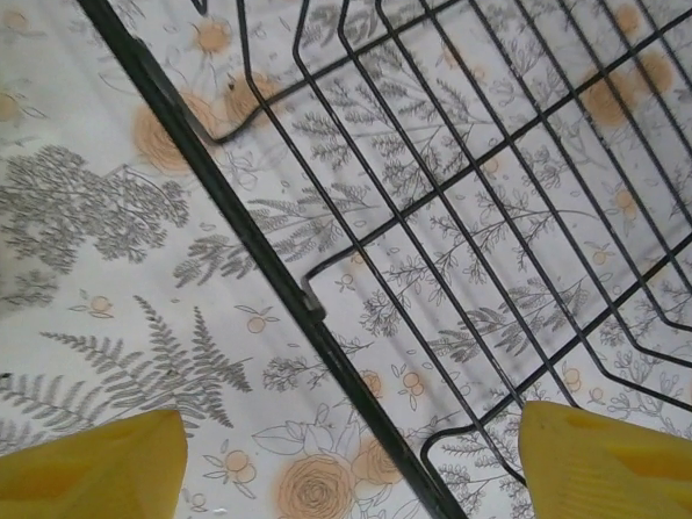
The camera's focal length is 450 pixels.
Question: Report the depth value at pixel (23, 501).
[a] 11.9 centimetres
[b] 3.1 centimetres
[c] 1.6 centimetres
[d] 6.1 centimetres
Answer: d

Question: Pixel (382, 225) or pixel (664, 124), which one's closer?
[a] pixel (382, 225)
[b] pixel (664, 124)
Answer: a

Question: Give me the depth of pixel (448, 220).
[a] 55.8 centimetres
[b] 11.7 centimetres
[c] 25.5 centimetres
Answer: c

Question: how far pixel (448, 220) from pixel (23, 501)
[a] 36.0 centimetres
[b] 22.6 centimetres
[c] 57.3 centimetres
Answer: b

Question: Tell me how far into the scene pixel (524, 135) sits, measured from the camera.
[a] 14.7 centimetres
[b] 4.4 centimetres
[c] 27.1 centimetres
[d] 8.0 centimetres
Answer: c

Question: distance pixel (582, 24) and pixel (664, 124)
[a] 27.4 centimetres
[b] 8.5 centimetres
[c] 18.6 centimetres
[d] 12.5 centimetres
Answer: b

